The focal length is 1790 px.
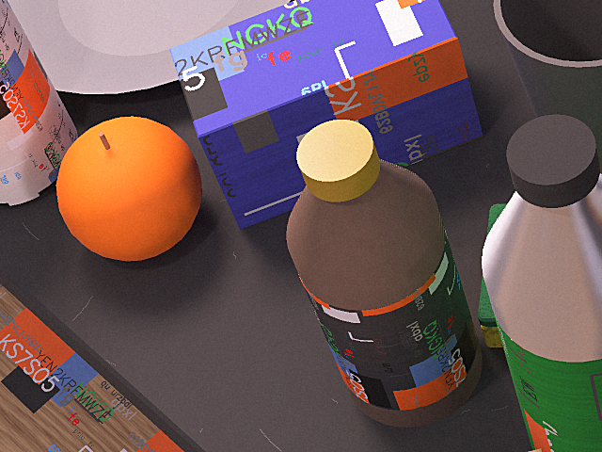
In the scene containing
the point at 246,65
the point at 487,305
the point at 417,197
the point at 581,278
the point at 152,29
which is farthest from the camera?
the point at 152,29

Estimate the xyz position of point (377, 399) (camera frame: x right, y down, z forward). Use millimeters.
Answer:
(33, 75, 774)

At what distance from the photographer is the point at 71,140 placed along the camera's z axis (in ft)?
3.017

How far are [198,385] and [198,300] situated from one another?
4.8 centimetres

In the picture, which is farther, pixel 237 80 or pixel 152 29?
pixel 152 29

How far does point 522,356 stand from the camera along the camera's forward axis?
0.661 m

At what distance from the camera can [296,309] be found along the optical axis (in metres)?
0.840

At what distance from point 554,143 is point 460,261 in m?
0.236

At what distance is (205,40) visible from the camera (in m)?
0.854

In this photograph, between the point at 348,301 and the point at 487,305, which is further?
the point at 487,305

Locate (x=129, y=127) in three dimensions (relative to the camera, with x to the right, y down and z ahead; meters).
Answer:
(-0.081, -0.047, 0.848)

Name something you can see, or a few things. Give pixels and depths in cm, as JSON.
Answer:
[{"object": "bottle", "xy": [382, 280], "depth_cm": 70.1}]

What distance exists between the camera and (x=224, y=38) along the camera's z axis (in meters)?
0.852

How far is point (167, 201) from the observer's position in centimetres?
83.8

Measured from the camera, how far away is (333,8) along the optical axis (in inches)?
33.31

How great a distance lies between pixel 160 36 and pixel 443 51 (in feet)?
0.662

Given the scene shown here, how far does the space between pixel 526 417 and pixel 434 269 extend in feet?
0.227

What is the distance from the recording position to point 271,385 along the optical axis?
818 mm
